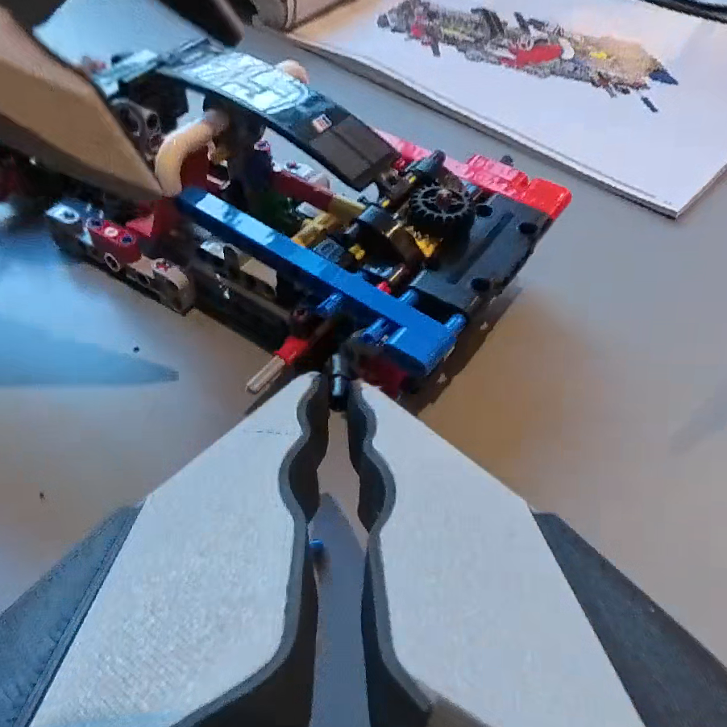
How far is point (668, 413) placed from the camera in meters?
0.230

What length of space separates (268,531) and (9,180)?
252mm

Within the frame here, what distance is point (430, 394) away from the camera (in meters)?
0.230

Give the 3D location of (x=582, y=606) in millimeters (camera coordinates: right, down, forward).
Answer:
(27, 31, 78)

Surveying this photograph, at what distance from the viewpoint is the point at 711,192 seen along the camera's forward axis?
1.061ft

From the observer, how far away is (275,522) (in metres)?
0.091

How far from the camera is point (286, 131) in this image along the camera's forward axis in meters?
0.212

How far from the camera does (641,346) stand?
0.252 metres

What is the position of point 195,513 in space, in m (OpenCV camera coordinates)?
(-0.025, 0.023, 0.092)

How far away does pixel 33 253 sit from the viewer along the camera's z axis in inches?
10.61

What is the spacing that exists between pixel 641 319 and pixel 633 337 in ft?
0.036

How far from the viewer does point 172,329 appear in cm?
24.5

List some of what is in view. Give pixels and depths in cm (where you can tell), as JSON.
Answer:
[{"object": "blue beam", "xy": [320, 276], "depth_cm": 19.7}, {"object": "small black pin", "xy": [335, 380]}, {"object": "open instruction booklet", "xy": [613, 130], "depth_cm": 35.3}]
